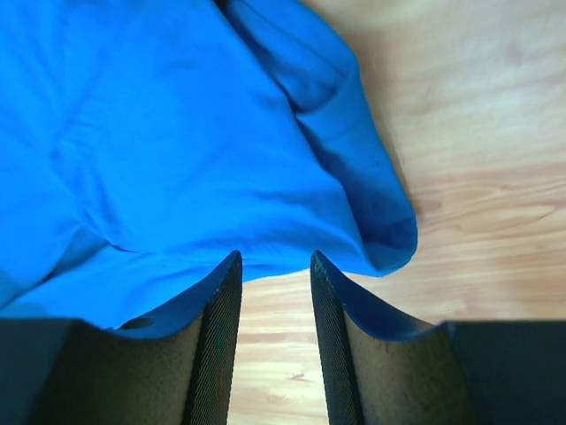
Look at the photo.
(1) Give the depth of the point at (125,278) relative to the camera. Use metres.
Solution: About 0.293 metres from the camera.
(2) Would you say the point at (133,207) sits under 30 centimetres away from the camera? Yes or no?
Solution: yes
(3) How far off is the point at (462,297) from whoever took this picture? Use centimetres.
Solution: Maybe 21.8 centimetres.
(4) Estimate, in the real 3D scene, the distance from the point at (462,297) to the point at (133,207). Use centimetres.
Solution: Close to 22.8 centimetres.
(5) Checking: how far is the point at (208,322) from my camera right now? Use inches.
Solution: I'd say 2.9 inches.
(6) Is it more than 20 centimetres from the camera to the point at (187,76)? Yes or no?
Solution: no
